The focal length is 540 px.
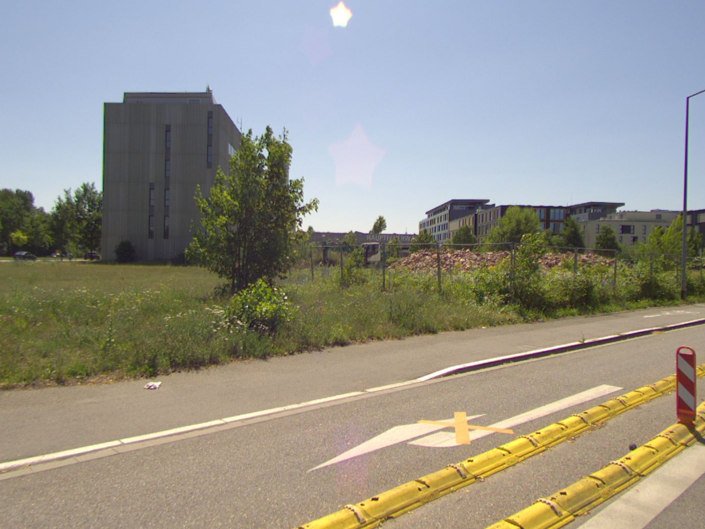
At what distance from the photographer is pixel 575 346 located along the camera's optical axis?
33.8ft

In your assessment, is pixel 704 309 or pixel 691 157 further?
pixel 691 157

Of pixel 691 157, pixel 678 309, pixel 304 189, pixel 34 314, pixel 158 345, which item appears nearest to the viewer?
pixel 158 345

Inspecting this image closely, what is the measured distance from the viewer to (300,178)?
16.9 metres

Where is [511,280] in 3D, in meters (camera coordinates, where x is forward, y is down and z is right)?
(15.10, 0.44, 4.32)

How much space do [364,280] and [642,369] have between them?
1578 cm

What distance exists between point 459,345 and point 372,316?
2.27 meters

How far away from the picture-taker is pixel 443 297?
55.3ft

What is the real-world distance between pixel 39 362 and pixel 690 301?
79.9ft

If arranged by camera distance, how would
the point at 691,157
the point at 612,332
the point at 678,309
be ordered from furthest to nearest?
1. the point at 691,157
2. the point at 678,309
3. the point at 612,332

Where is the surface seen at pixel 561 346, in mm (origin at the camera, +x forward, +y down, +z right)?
(9937, 1422, 3732)

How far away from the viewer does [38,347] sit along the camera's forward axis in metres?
7.09

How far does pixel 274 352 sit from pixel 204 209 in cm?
953

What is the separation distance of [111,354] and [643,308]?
17639 mm

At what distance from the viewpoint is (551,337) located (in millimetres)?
10891

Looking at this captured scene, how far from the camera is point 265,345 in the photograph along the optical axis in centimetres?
811

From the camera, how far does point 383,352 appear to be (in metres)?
8.64

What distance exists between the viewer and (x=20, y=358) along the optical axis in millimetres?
6308

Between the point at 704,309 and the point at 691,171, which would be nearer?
the point at 704,309

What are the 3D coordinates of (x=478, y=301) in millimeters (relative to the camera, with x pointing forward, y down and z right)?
(15738, 1013, 3587)

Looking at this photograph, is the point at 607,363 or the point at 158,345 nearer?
the point at 158,345

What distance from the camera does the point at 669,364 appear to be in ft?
28.6

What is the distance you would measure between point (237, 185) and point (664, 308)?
15.1m
